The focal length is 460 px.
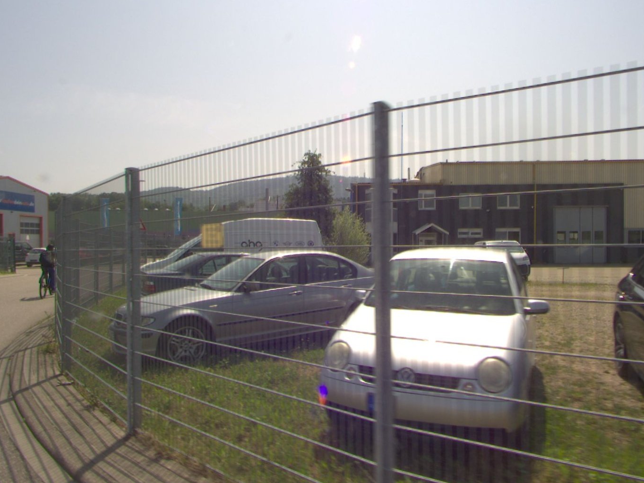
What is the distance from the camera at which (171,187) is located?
3.41 metres

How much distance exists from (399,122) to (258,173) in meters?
0.95

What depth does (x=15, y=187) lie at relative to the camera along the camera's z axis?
5503 cm

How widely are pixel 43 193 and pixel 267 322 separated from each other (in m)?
64.5

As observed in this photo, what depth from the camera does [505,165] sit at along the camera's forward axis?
38.8 meters

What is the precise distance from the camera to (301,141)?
2.43 metres

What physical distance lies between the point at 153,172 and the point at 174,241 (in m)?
0.60

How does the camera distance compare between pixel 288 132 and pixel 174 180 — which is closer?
pixel 288 132

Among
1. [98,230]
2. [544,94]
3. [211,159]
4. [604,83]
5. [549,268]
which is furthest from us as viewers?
[549,268]

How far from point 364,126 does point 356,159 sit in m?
0.16

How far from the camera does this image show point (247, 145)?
2.52 meters

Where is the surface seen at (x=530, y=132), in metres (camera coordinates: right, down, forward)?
(0.80, -0.41, 1.78)

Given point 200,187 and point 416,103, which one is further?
point 200,187

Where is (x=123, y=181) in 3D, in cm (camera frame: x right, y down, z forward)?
(-170, -50, 400)

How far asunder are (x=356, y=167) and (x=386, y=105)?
1.02 feet

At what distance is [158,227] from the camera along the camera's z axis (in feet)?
11.1

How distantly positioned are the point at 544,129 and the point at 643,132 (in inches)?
12.5

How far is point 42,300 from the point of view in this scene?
531 inches

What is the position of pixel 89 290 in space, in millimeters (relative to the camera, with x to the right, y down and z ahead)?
(-2355, 475, 4737)

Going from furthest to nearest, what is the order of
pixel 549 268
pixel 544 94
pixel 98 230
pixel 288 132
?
pixel 549 268 → pixel 98 230 → pixel 288 132 → pixel 544 94

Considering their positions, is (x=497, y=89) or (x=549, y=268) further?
(x=549, y=268)

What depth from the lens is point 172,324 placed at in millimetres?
5669

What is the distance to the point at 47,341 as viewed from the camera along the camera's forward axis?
6.90 metres
